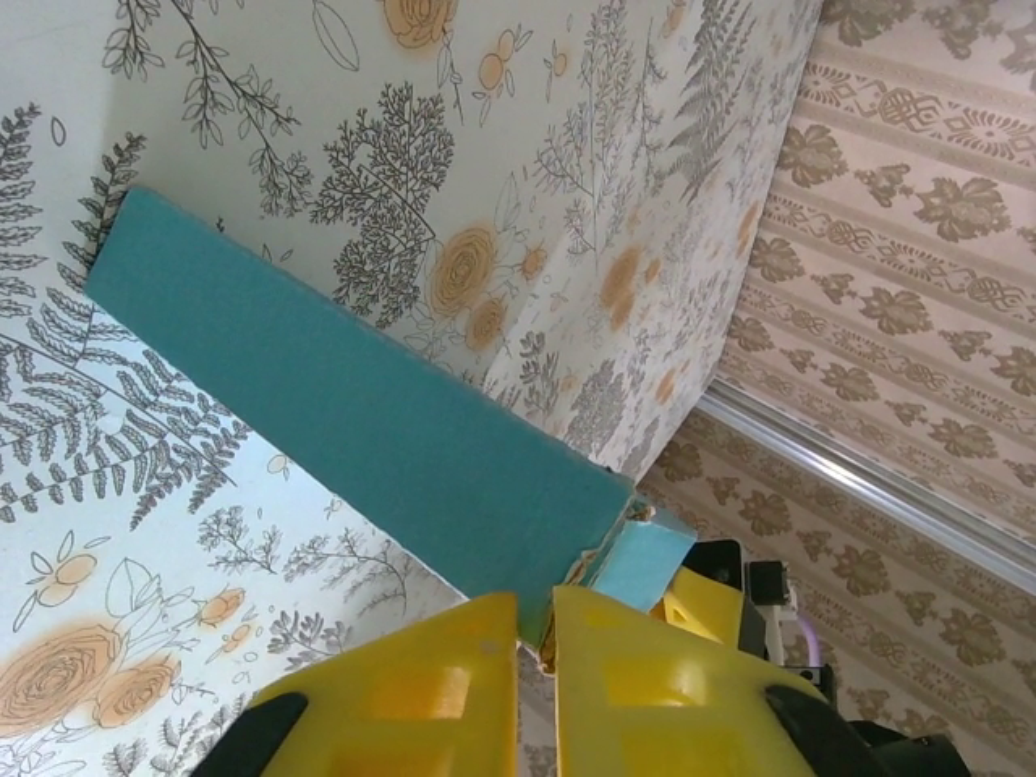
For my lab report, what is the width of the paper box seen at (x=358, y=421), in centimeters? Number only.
2.7
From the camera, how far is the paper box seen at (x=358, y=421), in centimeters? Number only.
10.6
